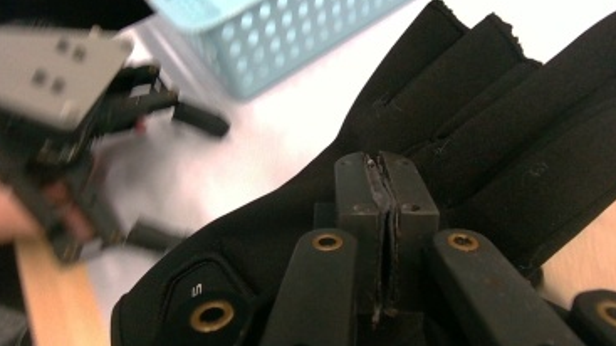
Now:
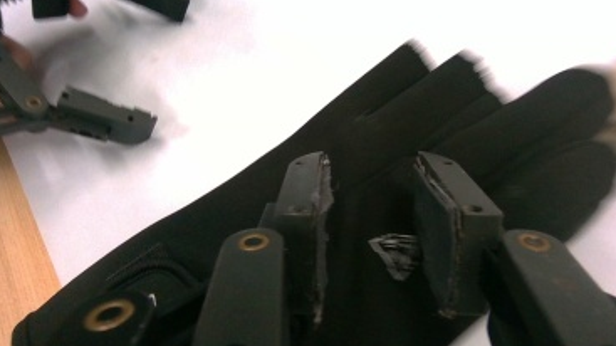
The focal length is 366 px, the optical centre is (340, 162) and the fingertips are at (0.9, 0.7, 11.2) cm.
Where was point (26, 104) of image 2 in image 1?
[111, 239]
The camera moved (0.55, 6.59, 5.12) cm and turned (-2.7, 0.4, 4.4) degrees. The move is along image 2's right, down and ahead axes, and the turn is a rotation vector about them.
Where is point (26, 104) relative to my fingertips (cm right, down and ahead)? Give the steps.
Match in image 1: (111, 239)
Lens distortion: small
Without the rotation = (111, 239) rotated by (2.7, -0.4, -4.4) degrees = (116, 239)
Disparity in y = 239 - 104 = 135 px
Pixels from centre = 239 - 162 = 77 px
Depth = (focal length * move down - pixels from centre * move ahead) / disparity = (366 * 6.59 - 77 * 5.12) / 135 = (2411.94 - 394.24) / 135 = 2017.7 / 135 = 14.9 cm
Right of the camera = (x - centre x) * depth / focal length = (26 - 340) * 14.9 / 366 = -12.8 cm
Down from the camera = (y - centre y) * depth / focal length = (104 - 162) * 14.9 / 366 = -2.4 cm
From the fingertips = (right, down, depth) - fingertips = (-12.8, -2.4, 14.9) - (0.9, 0.7, 11.2) = (-13.7, -3.1, 3.7) cm
Would the fingertips close on that exact spot? no
